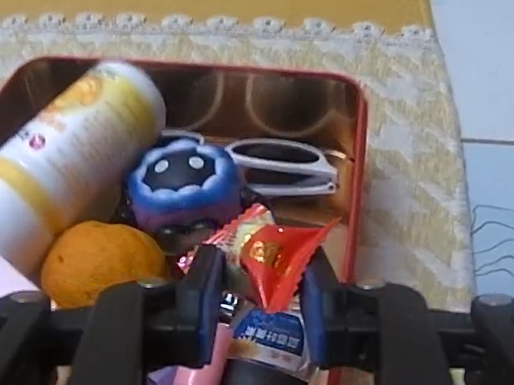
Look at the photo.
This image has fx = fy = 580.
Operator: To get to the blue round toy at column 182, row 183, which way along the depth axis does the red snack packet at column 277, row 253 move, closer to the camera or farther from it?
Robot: Farther
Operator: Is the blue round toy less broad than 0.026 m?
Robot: Nope
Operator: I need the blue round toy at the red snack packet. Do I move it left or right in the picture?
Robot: Right
